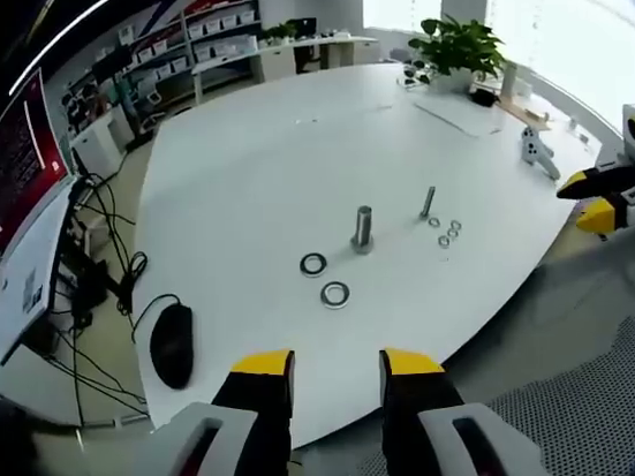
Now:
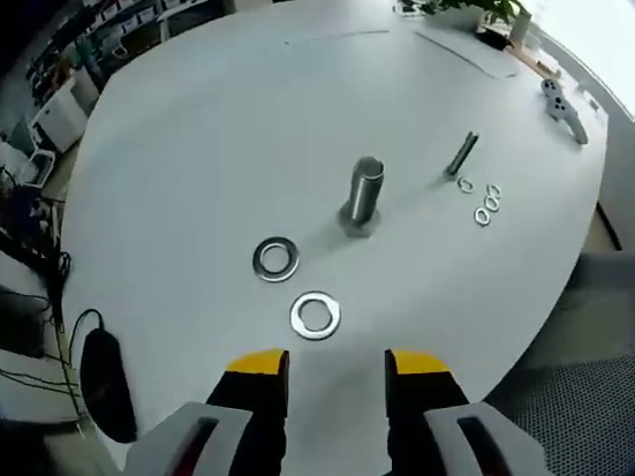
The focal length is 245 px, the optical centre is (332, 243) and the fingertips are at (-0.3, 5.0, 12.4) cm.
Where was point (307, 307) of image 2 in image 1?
[331, 291]
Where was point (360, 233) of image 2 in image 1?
[362, 250]
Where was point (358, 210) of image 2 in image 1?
[361, 238]
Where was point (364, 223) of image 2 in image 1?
[364, 245]
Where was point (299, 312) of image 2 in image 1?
[326, 294]
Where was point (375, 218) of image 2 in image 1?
[371, 242]
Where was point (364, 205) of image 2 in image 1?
[364, 235]
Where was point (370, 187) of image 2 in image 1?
[366, 223]
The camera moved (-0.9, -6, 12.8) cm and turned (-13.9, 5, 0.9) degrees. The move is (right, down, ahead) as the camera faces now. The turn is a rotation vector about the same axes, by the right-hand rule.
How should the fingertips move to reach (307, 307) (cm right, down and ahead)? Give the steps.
Same point in image 1: (331, 291)
Lens distortion: small
With the camera's turn undone = (331, 291) rotated by (13.9, -5, -0.9) degrees = (310, 231)
Shift in y = 231 - 307 = -76 px
Pixels from centre = 231 - 243 = -12 px
Depth = (focal length · move down - pixels from centre · move ahead) / shift = (245 · (-6) - (-12) · 12.8) / (-76) = (-1470 - (-153.6)) / (-76) = -1316.4 / (-76) = 17.3 cm
Right of the camera = (x - centre x) · depth / focal length = (307 - 332) · 17.3 / 245 = -1.8 cm
Down from the camera = (y - centre y) · depth / focal length = (307 - 243) · 17.3 / 245 = 4.5 cm
Offset = (right, down, depth) - fingertips = (-1.8, 4.5, 17.3) - (-0.3, 5.0, 12.4) = (-1.5, -0.5, 4.9) cm
Is that point where the fingertips would close? no
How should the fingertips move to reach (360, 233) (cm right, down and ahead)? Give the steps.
Same point in image 1: (362, 250)
Lens distortion: small
With the camera's turn undone = (362, 250) rotated by (13.9, -5, -0.9) degrees = (340, 190)
Shift in y = 190 - 233 = -43 px
Pixels from centre = 190 - 243 = -53 px
Depth = (focal length · move down - pixels from centre · move ahead) / shift = (245 · (-6) - (-53) · 12.8) / (-43) = (-1470 - (-678.4)) / (-43) = -791.6 / (-43) = 18.4 cm
Right of the camera = (x - centre x) · depth / focal length = (360 - 332) · 18.4 / 245 = 2.1 cm
Down from the camera = (y - centre y) · depth / focal length = (233 - 243) · 18.4 / 245 = -0.8 cm
Offset = (right, down, depth) - fingertips = (2.1, -0.8, 18.4) - (-0.3, 5.0, 12.4) = (2.4, -5.8, 6.0) cm
Is that point where the fingertips would close? no
